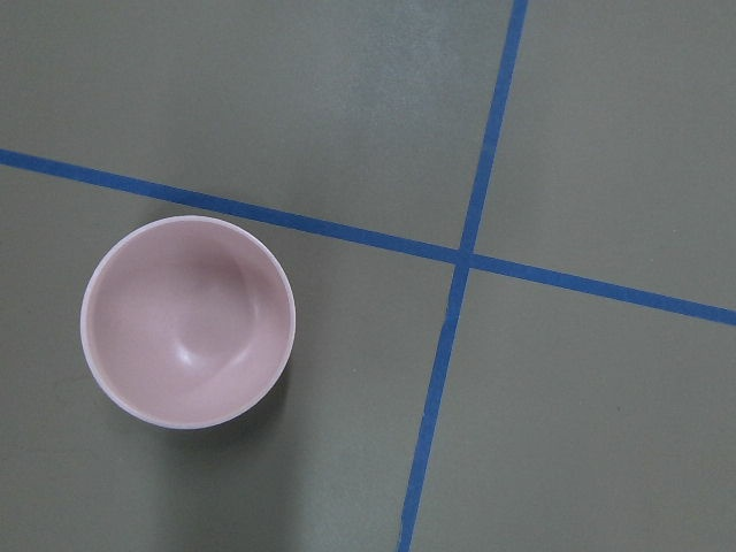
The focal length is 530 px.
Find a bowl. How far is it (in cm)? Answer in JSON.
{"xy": [188, 316], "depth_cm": 36.2}
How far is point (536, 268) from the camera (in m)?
0.374
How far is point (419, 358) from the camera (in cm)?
37.0
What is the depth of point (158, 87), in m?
0.368
